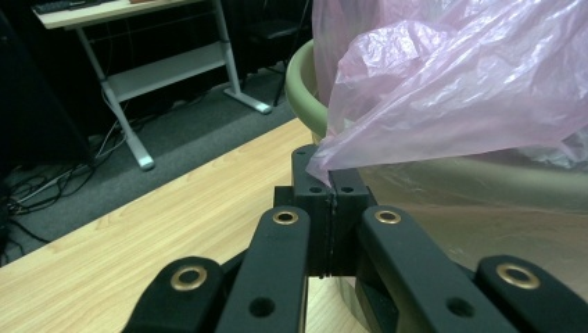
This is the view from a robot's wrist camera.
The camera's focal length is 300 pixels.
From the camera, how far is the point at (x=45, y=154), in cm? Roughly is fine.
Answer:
The point at (x=45, y=154) lies at roughly 143 centimetres from the camera.
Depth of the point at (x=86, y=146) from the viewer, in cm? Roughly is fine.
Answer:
Along the camera's viewing axis, the point at (x=86, y=146) is 141 centimetres out.
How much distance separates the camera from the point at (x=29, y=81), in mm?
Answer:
The range from the camera to the point at (x=29, y=81) is 1181 millimetres.
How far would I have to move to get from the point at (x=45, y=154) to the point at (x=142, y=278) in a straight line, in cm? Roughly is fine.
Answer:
Measured in 3D, the distance from the point at (x=45, y=154) to the point at (x=142, y=278) is 154 centimetres.
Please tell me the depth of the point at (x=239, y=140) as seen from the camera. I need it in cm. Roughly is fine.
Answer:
In this image, the depth of the point at (x=239, y=140) is roughly 173 centimetres.
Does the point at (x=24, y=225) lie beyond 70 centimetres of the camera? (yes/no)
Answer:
Yes.
